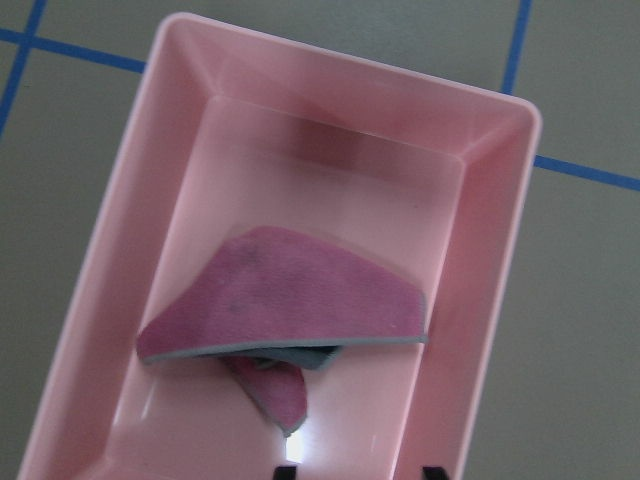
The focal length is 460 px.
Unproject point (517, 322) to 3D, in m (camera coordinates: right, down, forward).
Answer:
(0.161, 0.069, 0.379)

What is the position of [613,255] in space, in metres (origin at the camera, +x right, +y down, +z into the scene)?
(0.244, 0.014, 0.386)

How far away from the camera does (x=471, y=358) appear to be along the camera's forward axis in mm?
290

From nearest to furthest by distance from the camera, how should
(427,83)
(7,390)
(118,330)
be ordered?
(427,83) → (118,330) → (7,390)

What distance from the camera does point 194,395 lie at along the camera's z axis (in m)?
0.362

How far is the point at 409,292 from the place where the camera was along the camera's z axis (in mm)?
364

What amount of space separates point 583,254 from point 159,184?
13.51 inches

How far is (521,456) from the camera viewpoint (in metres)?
0.369

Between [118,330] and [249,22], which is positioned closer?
[118,330]

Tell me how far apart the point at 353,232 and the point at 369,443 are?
167 mm

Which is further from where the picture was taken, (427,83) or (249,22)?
(249,22)

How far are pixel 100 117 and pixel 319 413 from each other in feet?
0.982

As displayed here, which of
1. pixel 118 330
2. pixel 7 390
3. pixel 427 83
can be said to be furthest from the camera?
pixel 7 390

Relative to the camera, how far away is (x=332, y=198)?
380 mm

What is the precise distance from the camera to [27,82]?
1.252ft

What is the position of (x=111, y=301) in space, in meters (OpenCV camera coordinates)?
(-0.138, 0.041, 0.304)

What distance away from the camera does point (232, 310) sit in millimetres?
325

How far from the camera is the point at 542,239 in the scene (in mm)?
385

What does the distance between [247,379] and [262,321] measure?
0.195ft

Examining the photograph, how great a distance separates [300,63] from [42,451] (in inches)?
11.29

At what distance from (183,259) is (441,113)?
226 millimetres

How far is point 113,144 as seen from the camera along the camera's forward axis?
37.9 centimetres

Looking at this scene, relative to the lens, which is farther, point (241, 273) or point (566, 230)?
point (566, 230)
